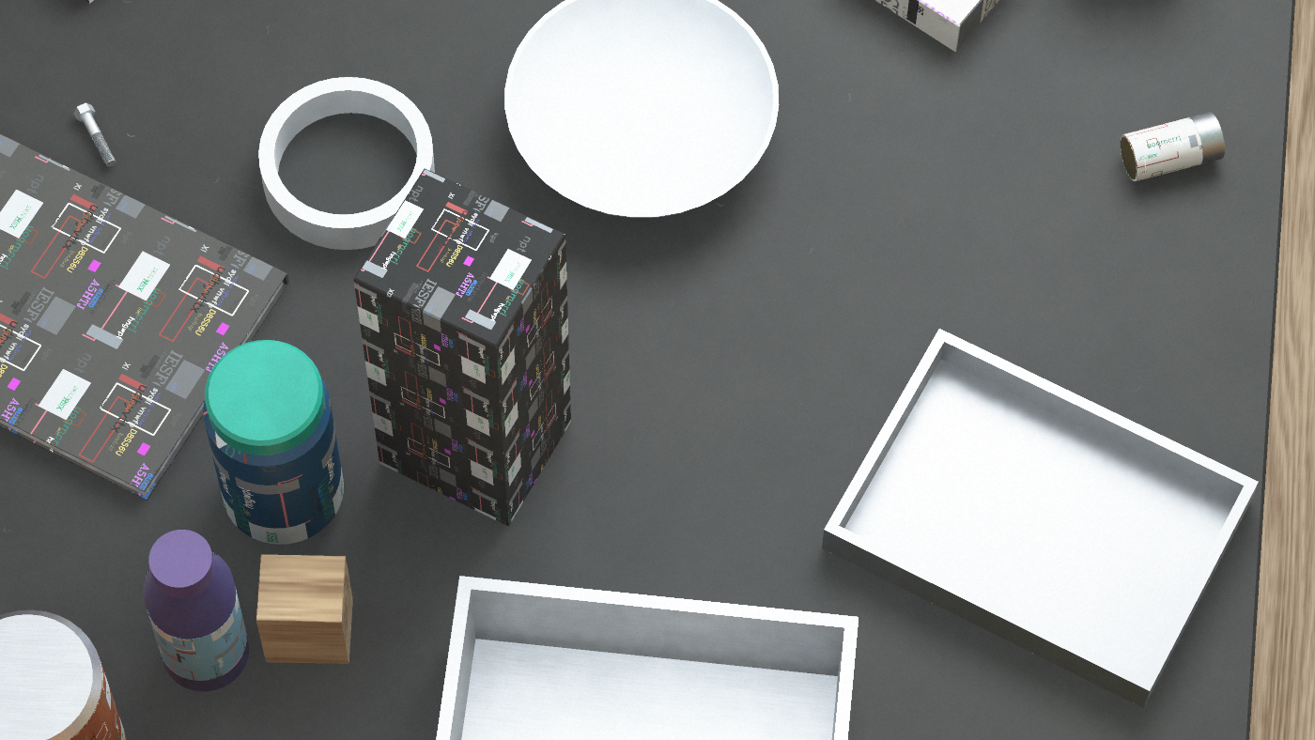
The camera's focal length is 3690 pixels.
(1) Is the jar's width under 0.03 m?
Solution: Nope.
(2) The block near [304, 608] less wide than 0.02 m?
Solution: Nope.
